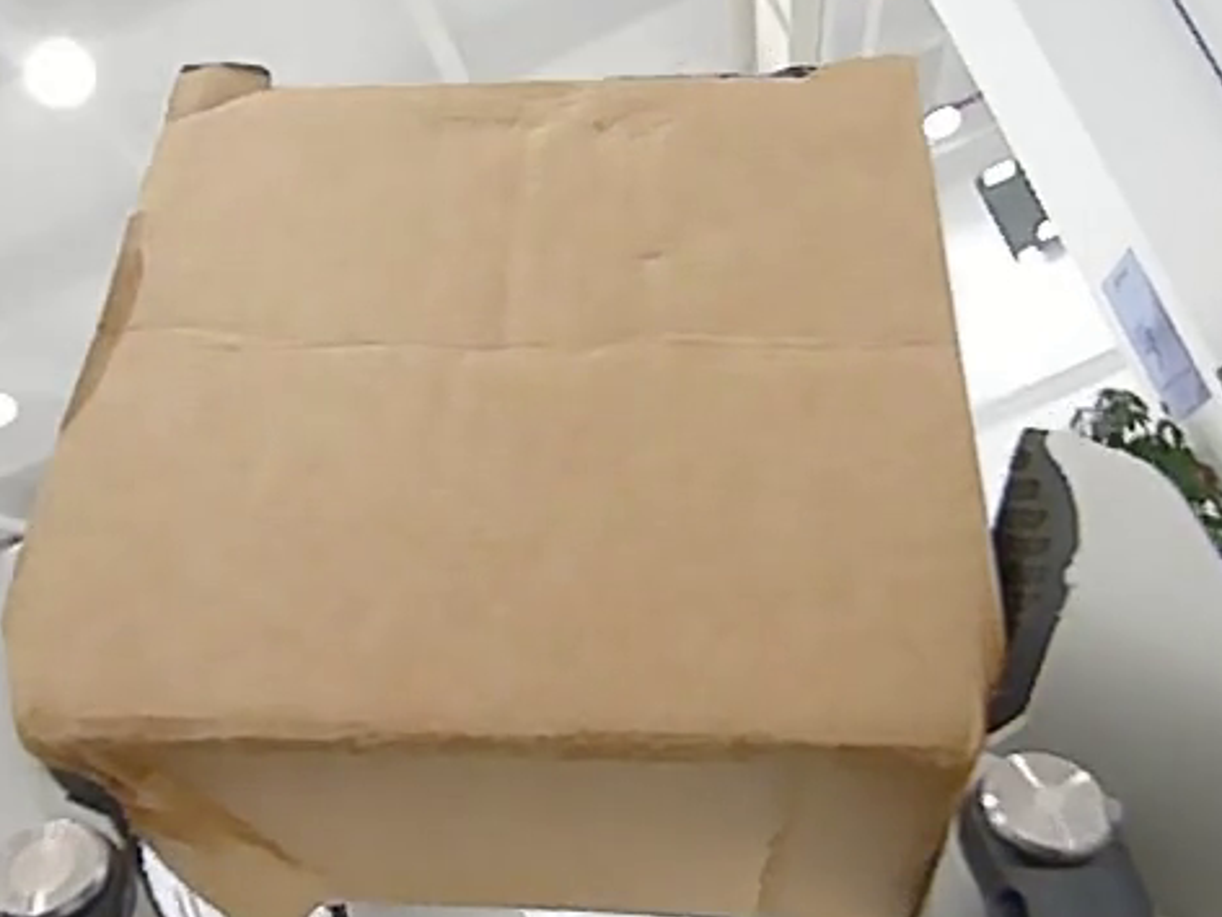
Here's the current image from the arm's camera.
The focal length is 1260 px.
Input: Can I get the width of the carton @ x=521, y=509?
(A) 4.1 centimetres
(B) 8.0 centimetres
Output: B
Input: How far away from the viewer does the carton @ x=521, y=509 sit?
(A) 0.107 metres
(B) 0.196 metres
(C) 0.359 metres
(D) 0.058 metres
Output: A
